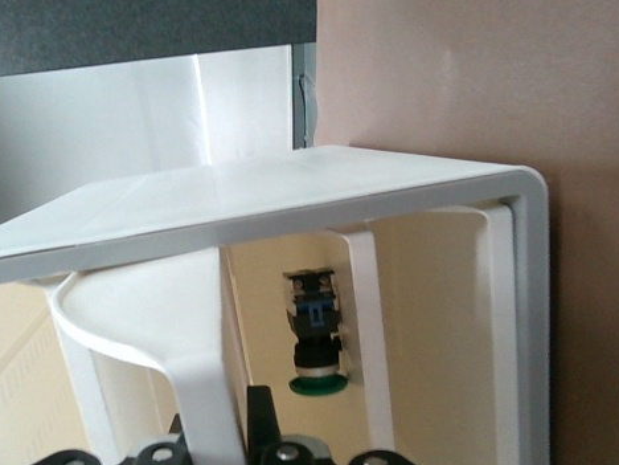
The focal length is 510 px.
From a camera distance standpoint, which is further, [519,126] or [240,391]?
[519,126]

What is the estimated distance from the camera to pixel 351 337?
313mm

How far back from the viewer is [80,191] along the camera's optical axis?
0.441 m

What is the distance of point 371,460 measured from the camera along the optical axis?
114 millimetres

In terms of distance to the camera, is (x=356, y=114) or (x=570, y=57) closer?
(x=570, y=57)

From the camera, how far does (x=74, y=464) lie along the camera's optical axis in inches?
4.16

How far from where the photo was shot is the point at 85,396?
221 mm

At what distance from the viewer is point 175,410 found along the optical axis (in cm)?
23.4

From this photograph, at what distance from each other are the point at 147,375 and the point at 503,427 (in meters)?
0.185

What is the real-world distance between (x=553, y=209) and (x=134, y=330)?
0.660 ft

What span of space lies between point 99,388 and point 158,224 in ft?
0.256

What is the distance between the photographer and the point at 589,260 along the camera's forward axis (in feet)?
0.761

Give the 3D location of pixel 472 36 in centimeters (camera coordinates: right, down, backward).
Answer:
(9.2, -11.1, -29.8)

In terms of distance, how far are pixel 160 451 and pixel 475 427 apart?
0.238 m

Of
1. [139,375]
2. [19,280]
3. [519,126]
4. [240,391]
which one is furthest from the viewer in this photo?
[519,126]

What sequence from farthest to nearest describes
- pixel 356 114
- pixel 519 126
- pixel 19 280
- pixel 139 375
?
pixel 356 114
pixel 519 126
pixel 139 375
pixel 19 280

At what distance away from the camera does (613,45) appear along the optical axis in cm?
20.4

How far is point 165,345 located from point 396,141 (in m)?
0.340

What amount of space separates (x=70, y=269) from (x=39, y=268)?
1.3 cm

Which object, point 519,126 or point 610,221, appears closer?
point 610,221

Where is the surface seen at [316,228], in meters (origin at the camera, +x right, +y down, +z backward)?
(0.003, -0.002, -0.223)

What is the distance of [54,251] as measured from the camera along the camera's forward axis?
8.20 inches

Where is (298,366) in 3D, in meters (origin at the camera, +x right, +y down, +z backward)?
(-0.008, 0.086, -0.329)
